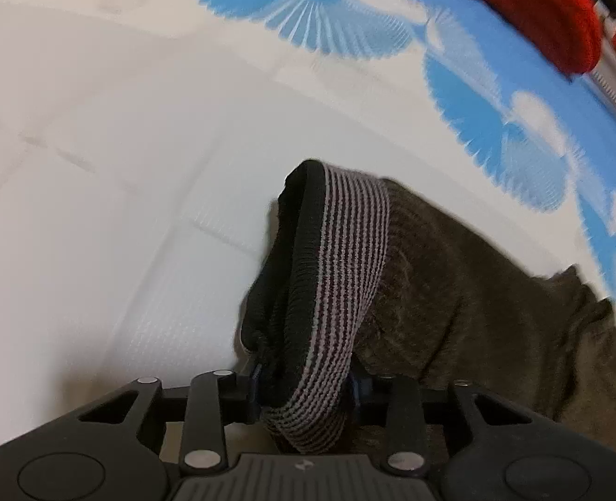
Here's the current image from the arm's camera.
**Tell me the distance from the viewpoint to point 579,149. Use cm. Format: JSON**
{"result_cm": 46.3}

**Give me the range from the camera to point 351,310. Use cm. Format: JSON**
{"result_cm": 11.7}

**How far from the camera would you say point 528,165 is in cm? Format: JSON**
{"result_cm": 35.6}

